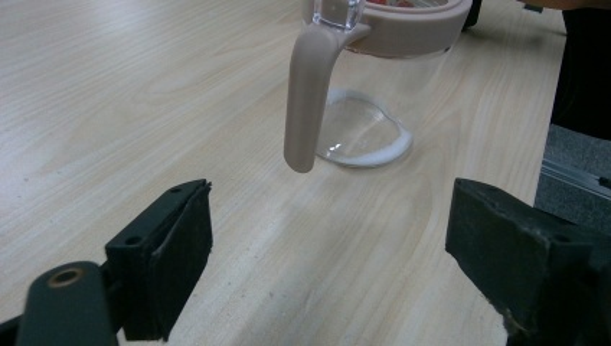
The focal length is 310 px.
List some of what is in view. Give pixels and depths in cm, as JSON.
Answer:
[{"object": "jar", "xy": [375, 108], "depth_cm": 20.0}]

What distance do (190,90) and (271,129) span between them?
0.07 m

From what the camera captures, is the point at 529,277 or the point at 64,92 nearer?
the point at 529,277

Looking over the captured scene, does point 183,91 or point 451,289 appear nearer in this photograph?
point 451,289

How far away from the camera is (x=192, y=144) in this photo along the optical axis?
0.20m

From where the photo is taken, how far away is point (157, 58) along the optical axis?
10.27 inches

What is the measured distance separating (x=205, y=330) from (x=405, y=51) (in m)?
0.14

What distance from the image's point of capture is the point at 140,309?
0.211ft

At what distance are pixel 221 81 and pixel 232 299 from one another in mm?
170

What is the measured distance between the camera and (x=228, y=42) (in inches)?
11.27

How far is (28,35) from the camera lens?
0.27m

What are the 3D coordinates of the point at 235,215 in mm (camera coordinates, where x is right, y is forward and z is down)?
(-37, 167, 23)

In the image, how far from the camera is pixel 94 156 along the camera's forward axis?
18.6 cm

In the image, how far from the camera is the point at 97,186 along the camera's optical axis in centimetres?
17.2

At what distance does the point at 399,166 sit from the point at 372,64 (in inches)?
2.97

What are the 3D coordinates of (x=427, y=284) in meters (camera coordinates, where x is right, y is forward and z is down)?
(0.058, 0.149, 0.053)

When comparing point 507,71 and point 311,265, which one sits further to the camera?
point 507,71

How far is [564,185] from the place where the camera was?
843mm
